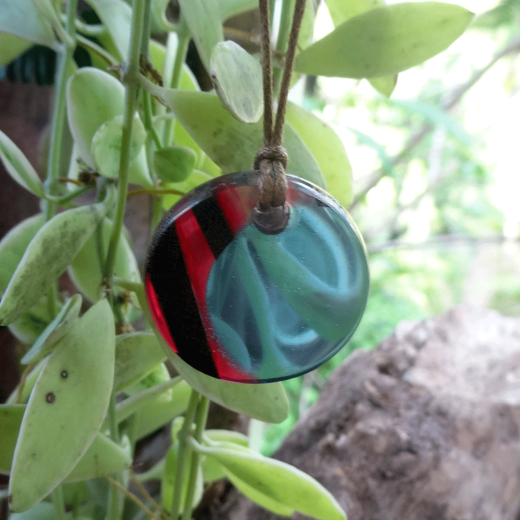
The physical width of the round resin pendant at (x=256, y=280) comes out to 4.0 centimeters.
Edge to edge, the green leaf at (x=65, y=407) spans 1.4 centimeters.
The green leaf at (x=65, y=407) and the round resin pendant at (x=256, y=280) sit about 4.3 centimeters from each other.
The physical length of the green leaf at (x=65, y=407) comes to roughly 4.2 centimeters.
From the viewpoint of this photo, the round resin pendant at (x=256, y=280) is 13.6 centimeters away.
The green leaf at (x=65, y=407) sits 14.0 centimeters from the camera.
